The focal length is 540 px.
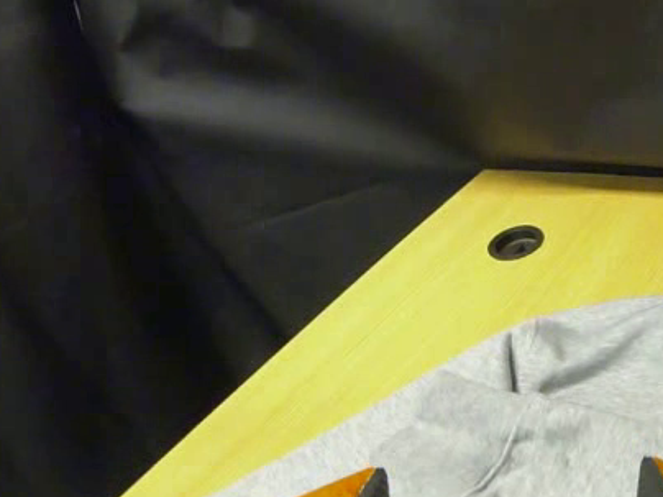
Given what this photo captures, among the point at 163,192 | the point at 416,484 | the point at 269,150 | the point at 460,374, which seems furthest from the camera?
the point at 163,192

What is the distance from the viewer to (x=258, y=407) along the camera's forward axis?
455 mm

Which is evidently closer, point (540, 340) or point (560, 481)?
point (560, 481)

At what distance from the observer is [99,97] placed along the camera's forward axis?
715 mm

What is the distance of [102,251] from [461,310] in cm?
64.8

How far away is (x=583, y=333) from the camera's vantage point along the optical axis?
1.097 ft

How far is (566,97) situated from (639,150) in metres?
0.088

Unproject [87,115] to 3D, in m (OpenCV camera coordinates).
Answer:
(-0.392, -0.221, 0.730)

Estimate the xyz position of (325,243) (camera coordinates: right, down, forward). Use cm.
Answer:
(-0.9, -0.8, 73.2)

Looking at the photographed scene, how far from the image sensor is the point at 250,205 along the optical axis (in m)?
0.732

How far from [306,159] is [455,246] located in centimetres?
22.9

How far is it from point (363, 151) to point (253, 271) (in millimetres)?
320

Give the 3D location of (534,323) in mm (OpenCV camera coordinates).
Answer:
(149, 65, 369)

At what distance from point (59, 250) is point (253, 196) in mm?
392

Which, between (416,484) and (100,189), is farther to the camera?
(100,189)

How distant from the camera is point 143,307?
2.913 feet

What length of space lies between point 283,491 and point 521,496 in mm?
166

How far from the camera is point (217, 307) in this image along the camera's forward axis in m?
0.903

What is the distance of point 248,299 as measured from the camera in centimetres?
88.9

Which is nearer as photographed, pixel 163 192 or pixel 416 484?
pixel 416 484

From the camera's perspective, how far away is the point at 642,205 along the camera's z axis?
1.433ft

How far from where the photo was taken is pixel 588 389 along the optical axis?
0.304m

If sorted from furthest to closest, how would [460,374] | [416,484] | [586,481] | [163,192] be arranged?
[163,192] → [460,374] → [416,484] → [586,481]
